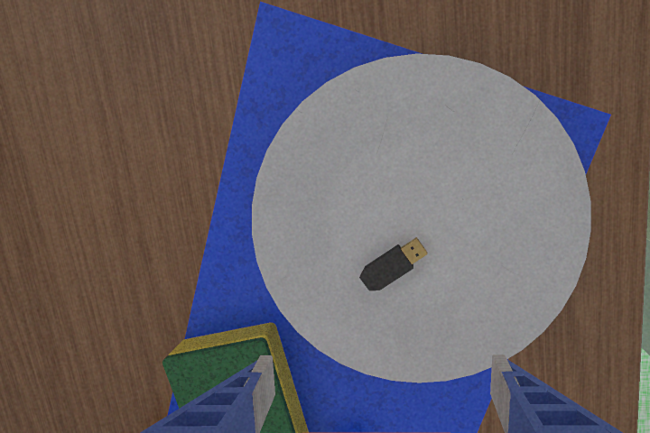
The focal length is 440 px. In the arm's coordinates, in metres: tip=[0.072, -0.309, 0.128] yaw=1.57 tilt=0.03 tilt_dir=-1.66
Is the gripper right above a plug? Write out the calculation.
Plug: pixel (392, 265)
Going straight down, the gripper lands at: (390, 274)
Gap right in the picture ≈ 0.001 m
Gap up in the picture ≈ 0.006 m
Picture right, in the arm's axes = (cos(yaw), sin(yaw)) = (cos(1.57), sin(1.57)) = (0.001, 1.000)
Picture up, in the arm's axes = (-sin(yaw), cos(yaw)) = (-1.000, 0.001)
Move = gap right × picture right + gap up × picture up = 0.001 × (0.001, 1.000) + 0.006 × (-1.000, 0.001) = (-0.006, 0.001) m
Goal = tip + move = (0.072, -0.309) + (-0.006, 0.001) = (0.066, -0.308) m
Length of the move = √((-0.006)² + 0.001²) = 0.006 m
Lined up (within 0.02 m)? 0.006 < 0.02, so yes
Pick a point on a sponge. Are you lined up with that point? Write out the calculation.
Sponge: pixel (228, 357)
Going straight down, the gripper lands at: (390, 274)
Gap right in the picture ≈ -0.100 m
Gap up in the picture ≈ -0.049 m
Picture right, in the arm's axes = (cos(yaw), sin(yaw)) = (cos(1.57), sin(1.57)) = (0.001, 1.000)
Picture up, in the arm's axes = (-sin(yaw), cos(yaw)) = (-1.000, 0.001)
Move = gap right × picture right + gap up × picture up = -0.100 × (0.001, 1.000) + (-0.049) × (-1.000, 0.001) = (0.049, -0.100) m
Goal = tip + move = (0.072, -0.309) + (0.049, -0.100) = (0.121, -0.409) m
Length of the move = √(0.049² + (-0.100)²) = 0.111 m
Lined up (within 0.02 m)? 0.111 ≥ 0.02, so no
